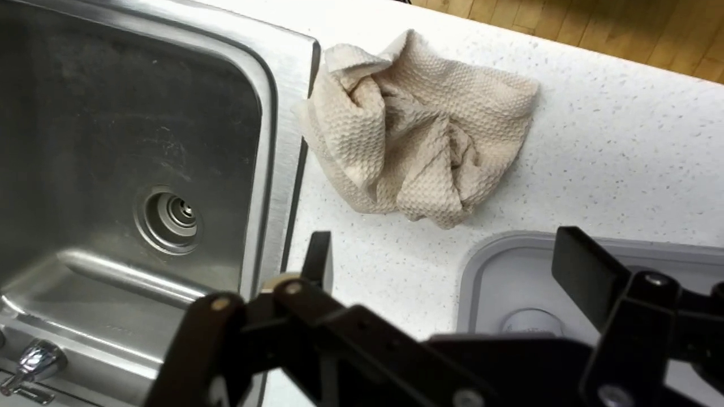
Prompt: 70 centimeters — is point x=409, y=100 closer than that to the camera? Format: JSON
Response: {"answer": true}

